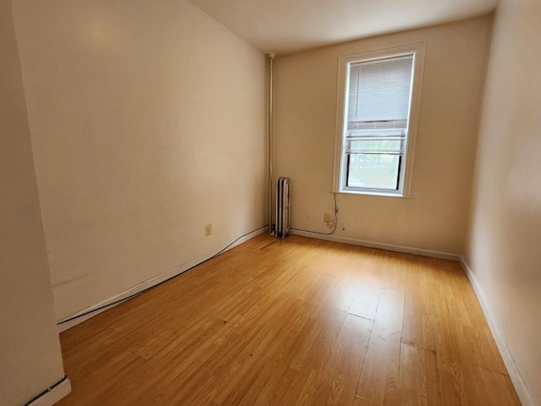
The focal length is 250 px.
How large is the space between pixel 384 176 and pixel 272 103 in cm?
178

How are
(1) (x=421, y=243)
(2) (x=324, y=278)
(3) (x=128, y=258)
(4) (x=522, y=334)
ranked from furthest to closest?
(1) (x=421, y=243) → (2) (x=324, y=278) → (3) (x=128, y=258) → (4) (x=522, y=334)

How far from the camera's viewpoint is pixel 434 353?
1.40 m

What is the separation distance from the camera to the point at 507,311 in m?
1.40

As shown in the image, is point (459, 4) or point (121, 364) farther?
point (459, 4)

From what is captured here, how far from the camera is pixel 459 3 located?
2.02 m

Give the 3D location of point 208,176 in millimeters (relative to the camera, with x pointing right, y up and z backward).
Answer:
(-641, 278, -2595)

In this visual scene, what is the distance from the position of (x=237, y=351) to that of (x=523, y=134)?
207cm

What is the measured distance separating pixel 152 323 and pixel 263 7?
8.91 feet

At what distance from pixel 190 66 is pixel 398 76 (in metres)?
2.22

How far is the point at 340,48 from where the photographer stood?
2855 mm

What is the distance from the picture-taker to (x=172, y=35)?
206 cm

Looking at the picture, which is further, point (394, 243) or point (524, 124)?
point (394, 243)

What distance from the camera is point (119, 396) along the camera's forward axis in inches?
47.0

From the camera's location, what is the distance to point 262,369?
4.34 feet

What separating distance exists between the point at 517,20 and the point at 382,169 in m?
1.66

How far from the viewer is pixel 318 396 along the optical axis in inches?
45.7

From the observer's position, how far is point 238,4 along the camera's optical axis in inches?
85.4

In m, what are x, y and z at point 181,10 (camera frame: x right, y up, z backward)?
(-0.75, 1.65, -2.10)

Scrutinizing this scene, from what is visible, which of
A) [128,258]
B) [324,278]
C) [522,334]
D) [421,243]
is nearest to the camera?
[522,334]

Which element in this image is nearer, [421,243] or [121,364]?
[121,364]

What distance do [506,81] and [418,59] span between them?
1.04 m

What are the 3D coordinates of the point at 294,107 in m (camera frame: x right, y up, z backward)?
(0.33, 1.28, -3.26)
